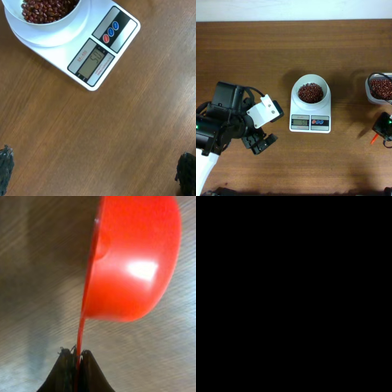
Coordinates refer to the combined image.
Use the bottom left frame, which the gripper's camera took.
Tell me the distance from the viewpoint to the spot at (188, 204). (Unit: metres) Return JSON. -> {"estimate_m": 0.097}
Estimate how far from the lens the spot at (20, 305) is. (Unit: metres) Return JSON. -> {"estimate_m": 0.125}
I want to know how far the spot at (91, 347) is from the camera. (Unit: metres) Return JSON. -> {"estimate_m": 0.131}
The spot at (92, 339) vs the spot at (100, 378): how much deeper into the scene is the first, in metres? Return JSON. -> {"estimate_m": 0.065}
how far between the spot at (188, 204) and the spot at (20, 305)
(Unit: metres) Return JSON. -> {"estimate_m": 0.120}
